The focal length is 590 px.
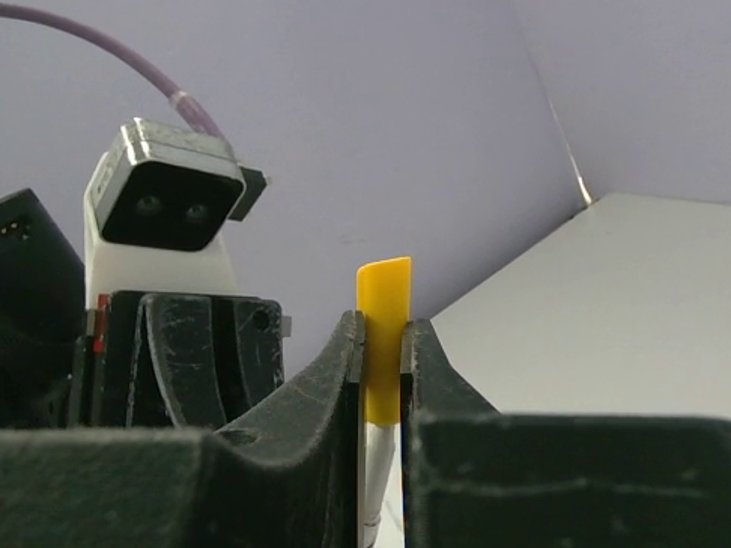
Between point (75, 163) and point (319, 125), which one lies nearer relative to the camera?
point (75, 163)

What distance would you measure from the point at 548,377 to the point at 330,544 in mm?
558

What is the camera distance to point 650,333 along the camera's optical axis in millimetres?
583

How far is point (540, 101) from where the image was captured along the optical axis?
35.20 inches

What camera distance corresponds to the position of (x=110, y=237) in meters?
0.22

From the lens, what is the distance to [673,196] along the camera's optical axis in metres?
0.78

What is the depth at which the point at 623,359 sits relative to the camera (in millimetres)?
570

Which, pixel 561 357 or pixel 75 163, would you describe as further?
pixel 75 163

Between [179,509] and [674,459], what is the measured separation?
0.101ft

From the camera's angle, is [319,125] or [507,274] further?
[507,274]

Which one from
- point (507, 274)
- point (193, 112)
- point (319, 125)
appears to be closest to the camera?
point (193, 112)

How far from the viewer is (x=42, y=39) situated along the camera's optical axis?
641mm

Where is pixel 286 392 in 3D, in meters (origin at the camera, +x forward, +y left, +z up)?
(0.098, 0.013, -0.019)

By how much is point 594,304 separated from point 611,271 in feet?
0.22

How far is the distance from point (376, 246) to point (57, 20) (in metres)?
0.46

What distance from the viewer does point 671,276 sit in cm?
64.4

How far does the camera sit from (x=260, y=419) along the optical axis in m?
0.09

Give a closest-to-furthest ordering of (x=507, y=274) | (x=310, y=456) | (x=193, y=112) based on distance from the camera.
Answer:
1. (x=310, y=456)
2. (x=193, y=112)
3. (x=507, y=274)

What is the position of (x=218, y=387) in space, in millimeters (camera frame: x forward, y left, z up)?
(206, 49, -38)

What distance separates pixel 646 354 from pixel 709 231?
0.23 m

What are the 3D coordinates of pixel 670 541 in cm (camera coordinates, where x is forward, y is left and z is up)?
(2.9, -1.5, -1.3)

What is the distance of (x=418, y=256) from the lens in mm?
866
